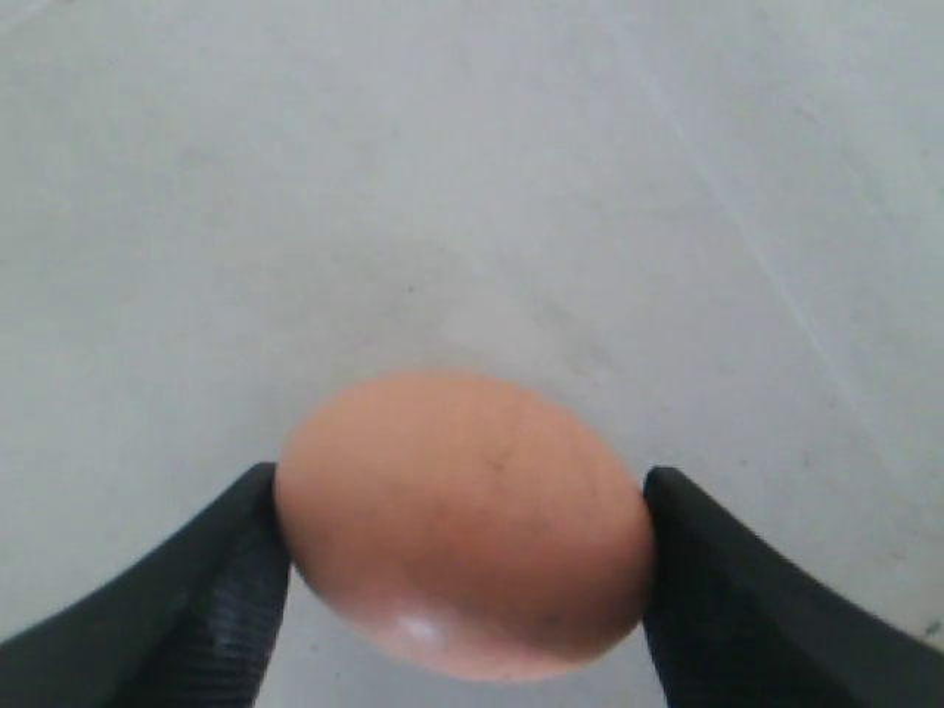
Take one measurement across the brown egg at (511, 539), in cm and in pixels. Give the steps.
Actual size ≈ 5.5 cm
Edges: (280, 462), (648, 585)
Apparent size = √((648 - 280)² + (585 - 462)²) = 388 px
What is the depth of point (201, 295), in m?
0.142
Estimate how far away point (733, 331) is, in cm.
15.1
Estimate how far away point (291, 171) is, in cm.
14.3
